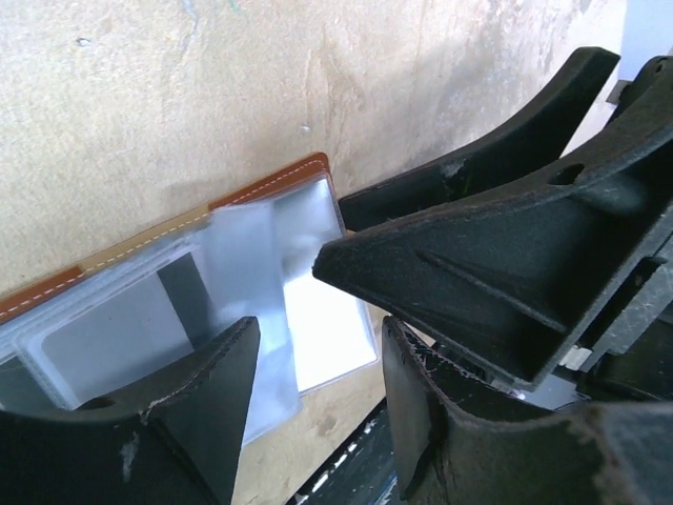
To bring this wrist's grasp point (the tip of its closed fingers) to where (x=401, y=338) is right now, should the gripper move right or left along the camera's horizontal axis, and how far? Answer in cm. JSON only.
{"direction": "right", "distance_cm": 2.5}

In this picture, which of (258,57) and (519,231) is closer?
(519,231)

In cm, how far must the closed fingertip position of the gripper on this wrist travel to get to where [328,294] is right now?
3.1

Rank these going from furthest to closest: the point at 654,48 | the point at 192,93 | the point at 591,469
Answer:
1. the point at 654,48
2. the point at 192,93
3. the point at 591,469

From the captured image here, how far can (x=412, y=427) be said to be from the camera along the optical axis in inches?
3.55

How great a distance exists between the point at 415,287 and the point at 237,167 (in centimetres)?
7.7

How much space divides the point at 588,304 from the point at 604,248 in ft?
0.053

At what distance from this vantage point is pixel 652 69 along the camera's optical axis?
0.132 metres

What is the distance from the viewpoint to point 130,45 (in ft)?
0.381

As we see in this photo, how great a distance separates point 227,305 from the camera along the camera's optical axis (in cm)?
15.1

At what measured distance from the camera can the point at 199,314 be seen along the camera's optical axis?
144mm

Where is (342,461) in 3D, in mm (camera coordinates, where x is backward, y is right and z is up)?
(-243, 0, -123)

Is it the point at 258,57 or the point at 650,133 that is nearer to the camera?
the point at 650,133

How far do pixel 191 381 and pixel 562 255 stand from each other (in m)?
0.105

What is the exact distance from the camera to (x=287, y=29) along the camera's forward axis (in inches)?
5.87

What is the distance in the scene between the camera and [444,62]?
218mm

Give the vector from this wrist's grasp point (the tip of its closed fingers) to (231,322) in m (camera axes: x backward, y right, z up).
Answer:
(-0.005, -0.033, 0.000)

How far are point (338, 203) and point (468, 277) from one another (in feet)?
0.222

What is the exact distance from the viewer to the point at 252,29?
0.140m

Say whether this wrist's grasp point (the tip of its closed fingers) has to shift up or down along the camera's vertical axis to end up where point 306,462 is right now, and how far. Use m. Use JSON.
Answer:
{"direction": "down", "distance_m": 0.089}

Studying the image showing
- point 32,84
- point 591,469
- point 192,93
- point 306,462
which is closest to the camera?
point 591,469

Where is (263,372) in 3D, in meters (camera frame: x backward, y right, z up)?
(-0.169, -0.032, -0.048)

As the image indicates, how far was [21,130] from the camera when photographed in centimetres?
10.4

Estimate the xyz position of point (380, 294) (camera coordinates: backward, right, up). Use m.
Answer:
(-0.136, 0.013, -0.013)

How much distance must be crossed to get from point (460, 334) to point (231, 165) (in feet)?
0.323

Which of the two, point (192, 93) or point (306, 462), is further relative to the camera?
point (306, 462)

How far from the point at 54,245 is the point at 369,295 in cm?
9.5
